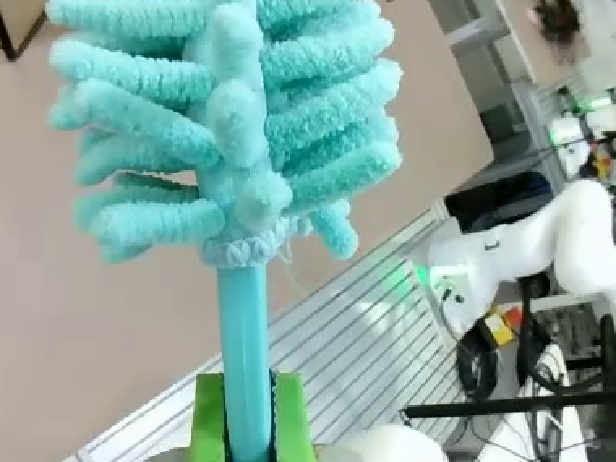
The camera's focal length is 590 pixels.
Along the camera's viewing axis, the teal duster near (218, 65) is 99 millimetres out.
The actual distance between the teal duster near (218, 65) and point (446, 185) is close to 1068 millimetres.
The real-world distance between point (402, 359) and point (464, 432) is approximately 240 millimetres.
